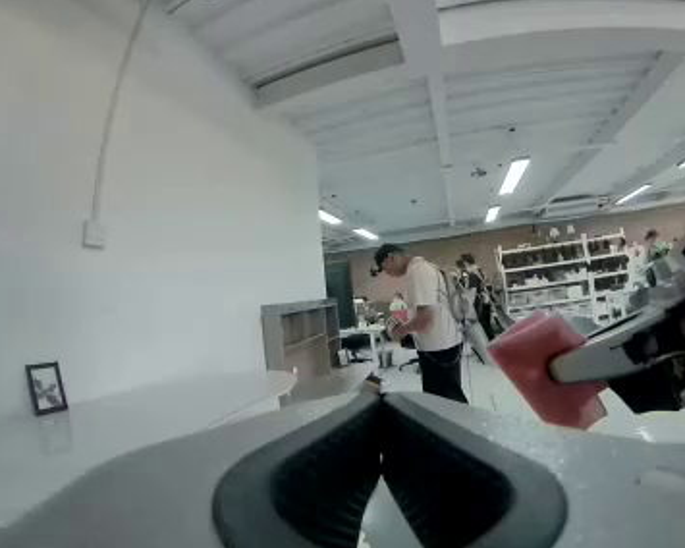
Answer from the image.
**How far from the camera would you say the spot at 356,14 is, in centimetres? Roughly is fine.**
136 centimetres

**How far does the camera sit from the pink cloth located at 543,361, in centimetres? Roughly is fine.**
19 centimetres

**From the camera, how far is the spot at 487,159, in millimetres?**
3334 millimetres

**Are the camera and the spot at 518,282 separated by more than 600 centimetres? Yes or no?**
no

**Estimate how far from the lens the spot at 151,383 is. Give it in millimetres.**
1115 millimetres

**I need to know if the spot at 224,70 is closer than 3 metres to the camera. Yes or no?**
yes

